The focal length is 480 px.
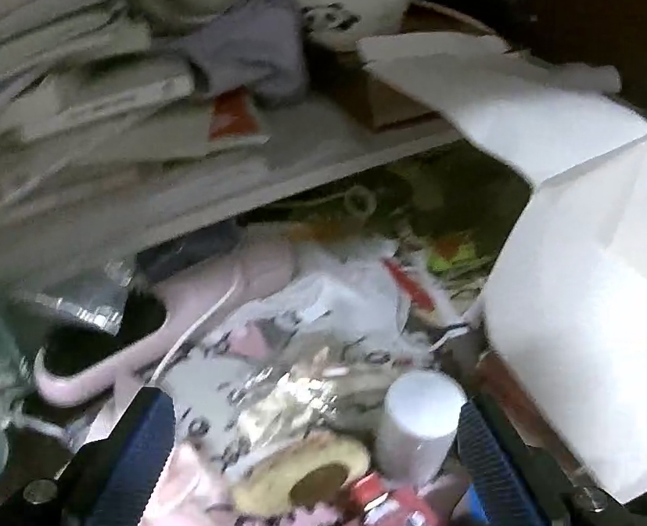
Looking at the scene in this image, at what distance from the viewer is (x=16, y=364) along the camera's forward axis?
0.841 ft

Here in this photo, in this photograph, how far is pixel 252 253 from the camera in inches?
13.24

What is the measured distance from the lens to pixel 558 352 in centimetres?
19.4

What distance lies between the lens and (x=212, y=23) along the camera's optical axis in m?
0.332

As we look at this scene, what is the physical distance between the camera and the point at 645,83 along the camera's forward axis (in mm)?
526

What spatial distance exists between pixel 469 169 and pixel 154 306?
1.064 ft

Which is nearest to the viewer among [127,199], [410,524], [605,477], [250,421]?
[605,477]

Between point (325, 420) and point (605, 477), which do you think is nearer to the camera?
point (605, 477)

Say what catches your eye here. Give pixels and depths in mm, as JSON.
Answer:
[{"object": "white cylinder", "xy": [420, 423], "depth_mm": 213}, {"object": "yellow plush", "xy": [303, 468], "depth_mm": 215}, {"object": "white carton", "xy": [607, 357], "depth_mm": 174}]

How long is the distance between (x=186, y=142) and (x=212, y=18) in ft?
0.425

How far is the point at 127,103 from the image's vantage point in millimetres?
290

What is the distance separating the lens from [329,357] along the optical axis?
282 millimetres

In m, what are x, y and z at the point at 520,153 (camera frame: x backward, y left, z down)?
(-0.223, -0.099, -0.055)

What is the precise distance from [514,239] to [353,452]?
13.1cm

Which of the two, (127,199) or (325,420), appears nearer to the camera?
(325,420)

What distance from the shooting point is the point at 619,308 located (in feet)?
0.571

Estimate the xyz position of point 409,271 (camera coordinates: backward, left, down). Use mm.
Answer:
(-367, -66, 6)

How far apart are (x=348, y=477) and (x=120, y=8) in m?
0.312
